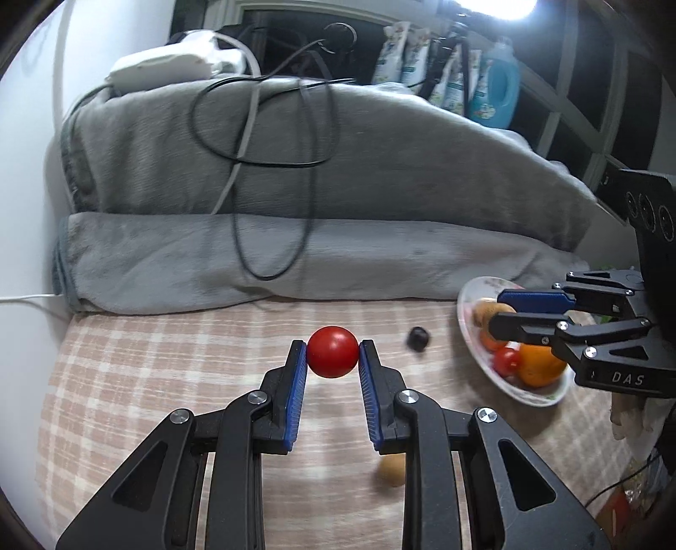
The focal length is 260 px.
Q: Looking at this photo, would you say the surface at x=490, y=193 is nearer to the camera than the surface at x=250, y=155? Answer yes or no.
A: no
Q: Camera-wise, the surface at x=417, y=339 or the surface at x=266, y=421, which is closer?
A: the surface at x=266, y=421
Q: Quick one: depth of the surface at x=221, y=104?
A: 16.7 centimeters
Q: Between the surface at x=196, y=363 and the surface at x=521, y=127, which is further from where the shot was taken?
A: the surface at x=521, y=127
